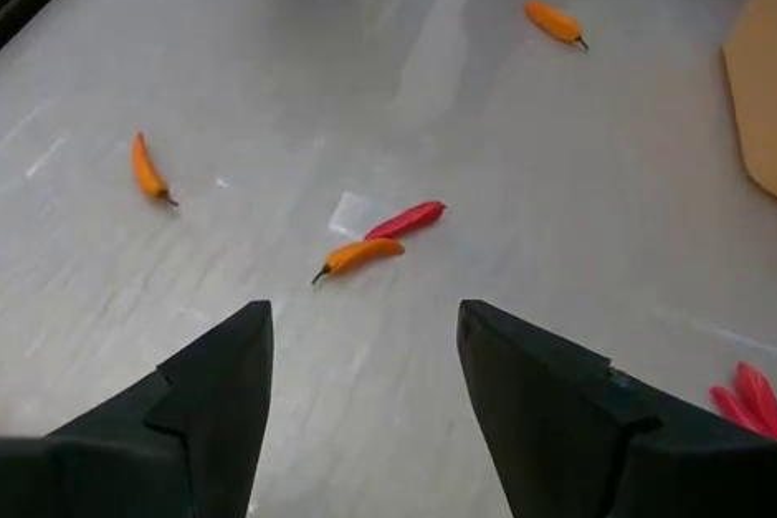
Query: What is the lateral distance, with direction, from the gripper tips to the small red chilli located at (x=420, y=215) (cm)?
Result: 5.6 cm to the right
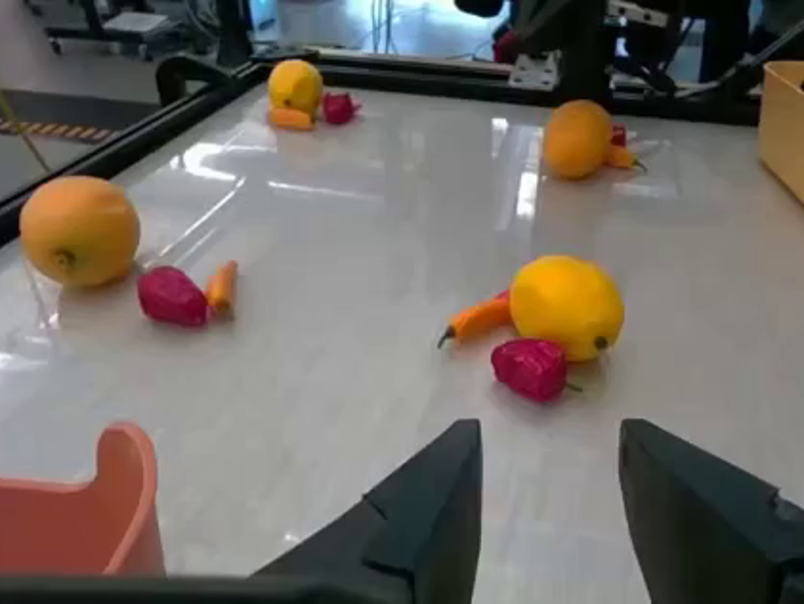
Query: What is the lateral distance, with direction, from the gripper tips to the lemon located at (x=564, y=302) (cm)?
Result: 2.2 cm to the right
